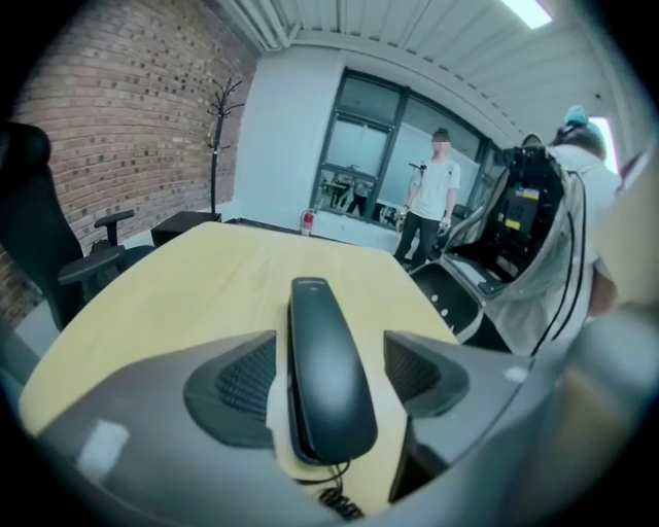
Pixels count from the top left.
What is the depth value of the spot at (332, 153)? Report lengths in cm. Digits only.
200.4
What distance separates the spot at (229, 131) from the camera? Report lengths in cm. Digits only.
135.6
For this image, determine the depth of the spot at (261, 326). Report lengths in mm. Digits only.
166
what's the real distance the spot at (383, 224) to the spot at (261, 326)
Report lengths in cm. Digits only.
265.0
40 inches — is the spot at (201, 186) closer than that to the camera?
no
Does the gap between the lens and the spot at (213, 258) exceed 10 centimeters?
yes
